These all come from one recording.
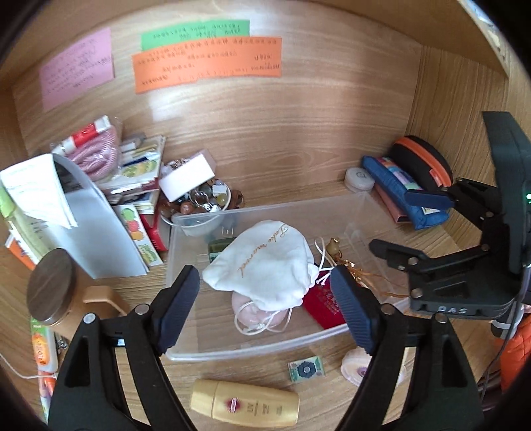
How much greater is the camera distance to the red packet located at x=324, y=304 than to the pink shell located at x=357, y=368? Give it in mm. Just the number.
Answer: 74
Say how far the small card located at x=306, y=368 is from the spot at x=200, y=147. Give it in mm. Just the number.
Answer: 323
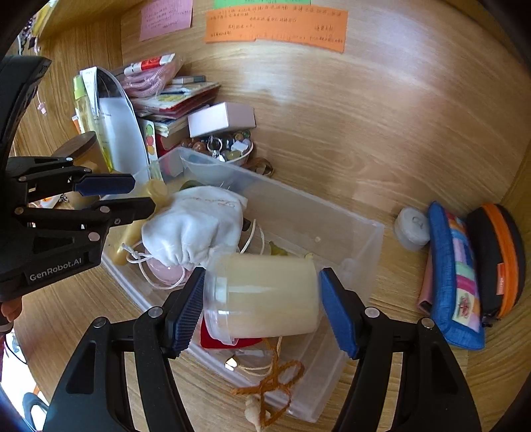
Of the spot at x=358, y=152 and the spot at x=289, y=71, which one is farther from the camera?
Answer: spot at x=358, y=152
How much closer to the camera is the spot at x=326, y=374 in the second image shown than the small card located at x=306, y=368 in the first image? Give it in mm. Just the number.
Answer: 73
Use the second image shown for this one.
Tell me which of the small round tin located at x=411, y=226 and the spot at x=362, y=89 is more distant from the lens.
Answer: small round tin located at x=411, y=226
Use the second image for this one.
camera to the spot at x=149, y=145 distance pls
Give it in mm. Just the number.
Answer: 254
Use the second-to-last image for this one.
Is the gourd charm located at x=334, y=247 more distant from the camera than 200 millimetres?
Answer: Yes.
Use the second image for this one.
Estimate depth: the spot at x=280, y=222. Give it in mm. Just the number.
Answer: 224
